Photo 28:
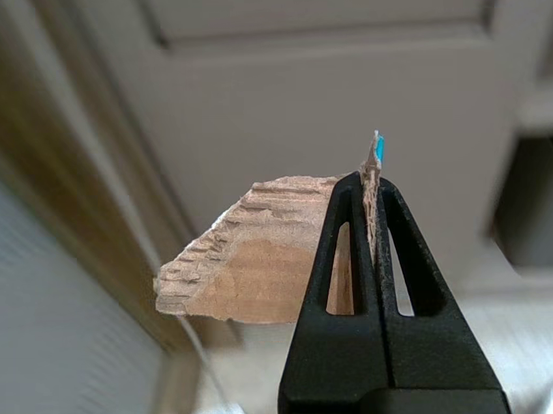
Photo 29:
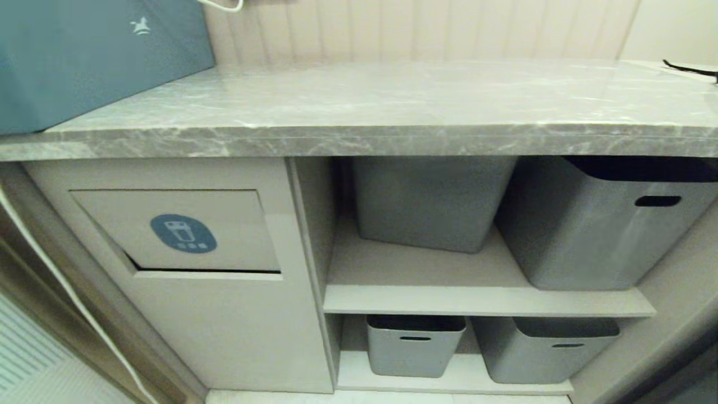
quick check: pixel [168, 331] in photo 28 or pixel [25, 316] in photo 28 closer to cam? pixel [25, 316] in photo 28
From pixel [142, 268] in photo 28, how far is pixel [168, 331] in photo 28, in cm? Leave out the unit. 17.7
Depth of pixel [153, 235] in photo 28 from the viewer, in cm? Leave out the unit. 52.2
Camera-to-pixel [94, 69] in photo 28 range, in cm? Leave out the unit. 39.5
